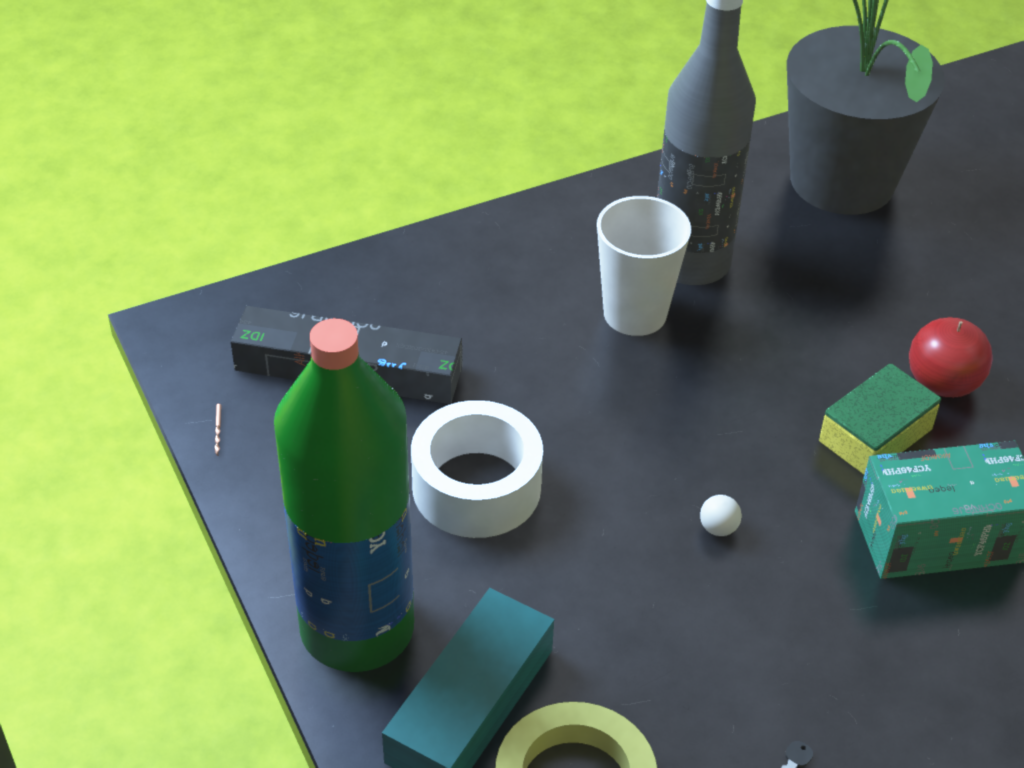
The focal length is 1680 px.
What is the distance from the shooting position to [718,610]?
1.31 meters

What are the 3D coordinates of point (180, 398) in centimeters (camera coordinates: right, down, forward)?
(-28.5, 1.2, 145.0)

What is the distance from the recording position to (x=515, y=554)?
1340 mm

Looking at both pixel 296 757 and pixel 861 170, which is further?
pixel 296 757

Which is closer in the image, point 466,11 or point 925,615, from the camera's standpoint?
point 925,615

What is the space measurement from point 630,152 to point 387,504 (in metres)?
2.12

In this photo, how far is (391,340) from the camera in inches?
57.14

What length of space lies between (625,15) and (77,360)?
1.39 m

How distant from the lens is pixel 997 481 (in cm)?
131.0

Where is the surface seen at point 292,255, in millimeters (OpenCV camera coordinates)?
(-386, -226, 2959)

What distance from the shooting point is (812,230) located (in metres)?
1.62

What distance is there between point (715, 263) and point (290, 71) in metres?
1.96

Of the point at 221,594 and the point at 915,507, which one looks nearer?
the point at 915,507

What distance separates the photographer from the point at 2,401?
8.877 feet

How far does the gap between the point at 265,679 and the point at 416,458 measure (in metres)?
1.10

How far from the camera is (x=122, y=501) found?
2568mm

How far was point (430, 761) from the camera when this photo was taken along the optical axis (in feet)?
3.83

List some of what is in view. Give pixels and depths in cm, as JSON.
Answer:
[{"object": "box", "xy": [380, 346], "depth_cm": 144.6}, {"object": "ball", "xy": [720, 515], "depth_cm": 133.4}]
